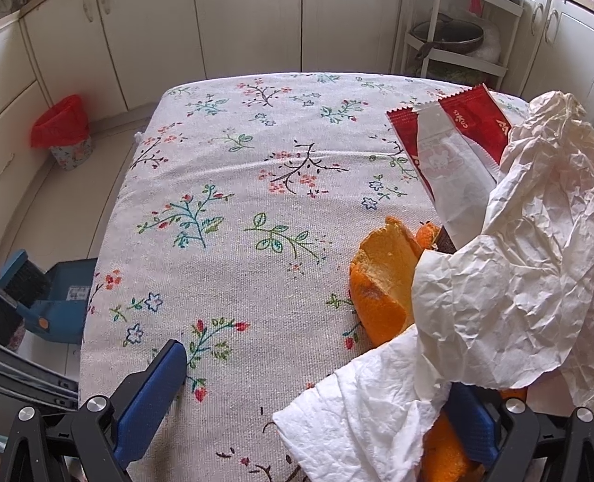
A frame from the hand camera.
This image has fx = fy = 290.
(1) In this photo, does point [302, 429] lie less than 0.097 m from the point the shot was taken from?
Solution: Yep.
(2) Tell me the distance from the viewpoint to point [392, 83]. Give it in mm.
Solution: 272
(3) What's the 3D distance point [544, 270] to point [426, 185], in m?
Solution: 0.05
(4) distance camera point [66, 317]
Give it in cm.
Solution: 48
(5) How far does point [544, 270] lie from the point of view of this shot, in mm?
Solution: 59
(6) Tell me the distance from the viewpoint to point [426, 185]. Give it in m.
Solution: 0.10
